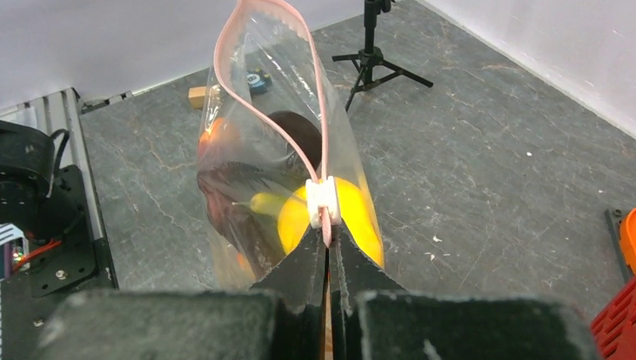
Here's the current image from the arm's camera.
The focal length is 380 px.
**Question:** Is the surface at column 481, row 85 in excess of 0.42 meters from the lens?
(A) Yes
(B) No
**Answer:** (A) Yes

**Question:** Let me know the depth of the surface at column 617, row 199.
(A) 0.26 meters
(B) 0.46 meters
**Answer:** (B) 0.46 meters

**Question:** I want to know how far the surface at column 536, row 150 is from the camera.
(A) 0.89 meters
(B) 0.52 meters
**Answer:** (B) 0.52 meters

**Question:** please estimate depth for the surface at column 391, row 12
(A) 4.59 meters
(B) 0.79 meters
(C) 2.55 meters
(D) 1.42 meters
**Answer:** (B) 0.79 meters

**Question:** Compute the depth of the surface at column 438, row 225 in camera coordinates.
(A) 0.14 meters
(B) 0.31 meters
(C) 0.46 meters
(D) 0.21 meters
**Answer:** (C) 0.46 meters

**Question:** The surface at column 59, row 10 or the surface at column 430, row 217, which one's closer?
(A) the surface at column 59, row 10
(B) the surface at column 430, row 217
**Answer:** (B) the surface at column 430, row 217

